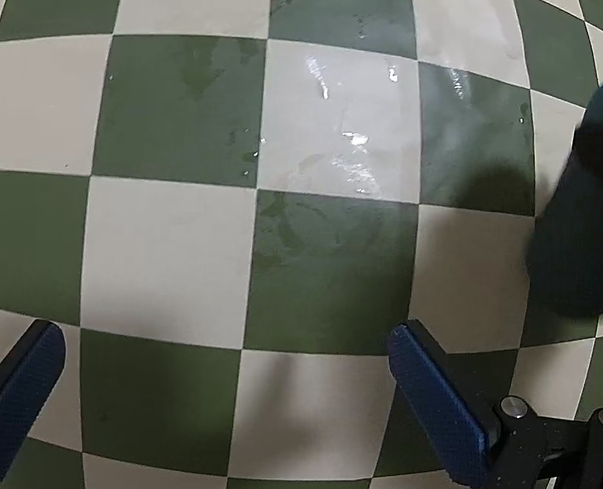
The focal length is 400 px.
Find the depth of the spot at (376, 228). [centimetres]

~18.8 centimetres

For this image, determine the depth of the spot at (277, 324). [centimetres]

~18.3 centimetres

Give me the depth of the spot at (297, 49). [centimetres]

~17.9 centimetres

